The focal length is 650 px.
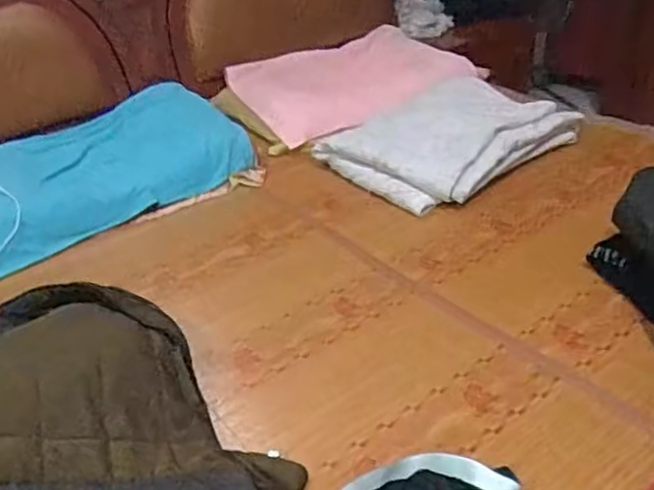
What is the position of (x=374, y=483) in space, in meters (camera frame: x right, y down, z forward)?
(0.057, 0.287, 0.785)

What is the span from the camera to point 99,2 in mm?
1709

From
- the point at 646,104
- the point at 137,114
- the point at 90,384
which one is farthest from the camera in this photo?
the point at 646,104

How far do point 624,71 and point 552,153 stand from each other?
1.271 metres

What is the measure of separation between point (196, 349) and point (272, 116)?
82.2 centimetres

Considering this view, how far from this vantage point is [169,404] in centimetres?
86.8

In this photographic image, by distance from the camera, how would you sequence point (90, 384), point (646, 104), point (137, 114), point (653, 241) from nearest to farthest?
1. point (90, 384)
2. point (653, 241)
3. point (137, 114)
4. point (646, 104)

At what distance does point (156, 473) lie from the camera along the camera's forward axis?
2.406 ft

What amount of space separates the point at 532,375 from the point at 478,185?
519 millimetres

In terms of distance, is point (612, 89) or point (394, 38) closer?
point (394, 38)

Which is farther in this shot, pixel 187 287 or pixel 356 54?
pixel 356 54

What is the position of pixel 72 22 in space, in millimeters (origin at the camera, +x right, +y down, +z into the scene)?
(-662, -579, 1704)

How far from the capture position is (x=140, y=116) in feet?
5.085

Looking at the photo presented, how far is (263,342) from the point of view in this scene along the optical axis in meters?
1.053

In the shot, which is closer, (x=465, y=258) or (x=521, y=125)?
(x=465, y=258)

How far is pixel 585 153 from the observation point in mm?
1488

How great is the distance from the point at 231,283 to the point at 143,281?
16.4 centimetres

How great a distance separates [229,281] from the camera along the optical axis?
1.206 m

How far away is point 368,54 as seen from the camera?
1.845 m

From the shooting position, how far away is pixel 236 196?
144.1 cm

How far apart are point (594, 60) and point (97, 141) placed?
1.969 m

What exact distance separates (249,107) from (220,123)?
170mm

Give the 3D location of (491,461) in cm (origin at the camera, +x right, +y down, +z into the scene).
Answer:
(20.8, 27.3, 82.4)
